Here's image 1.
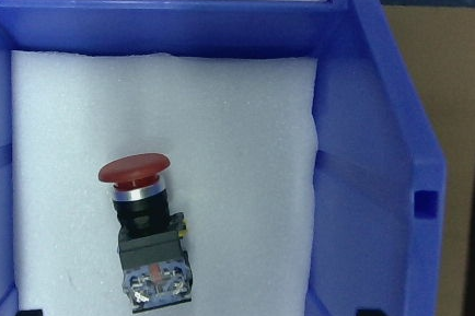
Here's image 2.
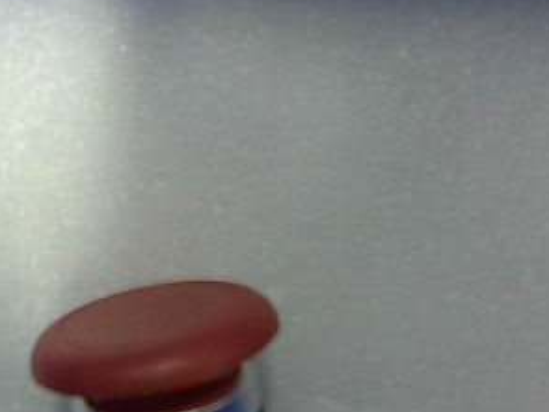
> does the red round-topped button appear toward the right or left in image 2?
Left
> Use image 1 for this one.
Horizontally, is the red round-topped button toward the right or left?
Left
